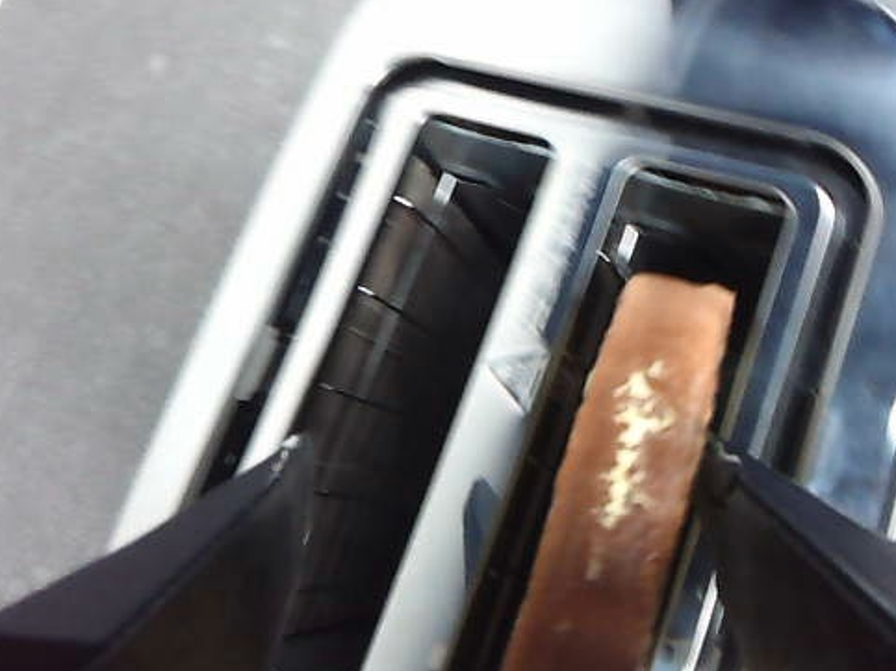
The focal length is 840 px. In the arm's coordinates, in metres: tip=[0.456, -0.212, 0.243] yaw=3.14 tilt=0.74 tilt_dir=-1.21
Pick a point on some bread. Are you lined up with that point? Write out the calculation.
Bread: pixel (579, 645)
Where the gripper would land if it went straight down: (681, 531)
Error right in the image ≈ 0.010 m, after correcting for the viewing angle (in raw pixels, the point is left of the landing spot)
Error up in the image ≈ -0.026 m
Image right, in the arm's axes = (cos(yaw), sin(yaw)) = (cos(3.14), sin(3.14)) = (-1.000, 0.002)
Image up, in the arm's axes = (-sin(yaw), cos(yaw)) = (-0.002, -1.000)
Move = error right * image right + error up * image up = 0.010 * (-1.000, 0.002) + (-0.026) * (-0.002, -1.000) = (-0.010, 0.026) m
Target = tip + move = (0.456, -0.212) + (-0.010, 0.026) = (0.446, -0.186) m
Length of the move = sqrt((-0.010)^2 + 0.026^2) = 0.028 m
Lined up (within 0.02 m)? 0.028 >= 0.02, so no
